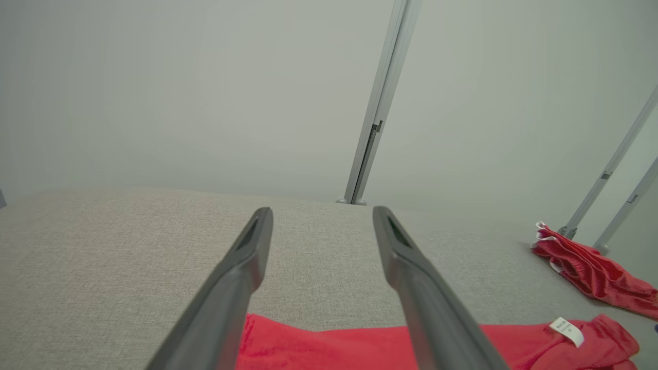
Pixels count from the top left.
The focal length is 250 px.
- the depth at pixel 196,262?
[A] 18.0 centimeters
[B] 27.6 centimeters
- B
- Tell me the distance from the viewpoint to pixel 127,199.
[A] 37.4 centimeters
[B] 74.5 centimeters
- A
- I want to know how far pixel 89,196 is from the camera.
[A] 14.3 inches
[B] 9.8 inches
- A
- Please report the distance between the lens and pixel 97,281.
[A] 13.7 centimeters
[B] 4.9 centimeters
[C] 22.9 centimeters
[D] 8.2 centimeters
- C
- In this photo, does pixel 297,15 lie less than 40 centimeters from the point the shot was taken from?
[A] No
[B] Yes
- A
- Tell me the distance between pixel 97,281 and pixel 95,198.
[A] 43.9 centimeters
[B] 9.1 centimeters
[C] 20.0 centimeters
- C
